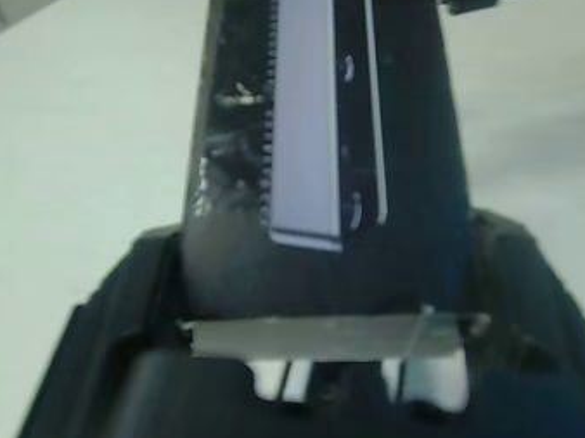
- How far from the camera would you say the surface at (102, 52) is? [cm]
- About 61.9 centimeters.
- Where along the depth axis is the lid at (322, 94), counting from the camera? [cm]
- About 10.7 centimeters.
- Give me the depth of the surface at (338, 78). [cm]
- About 10.8 centimeters.
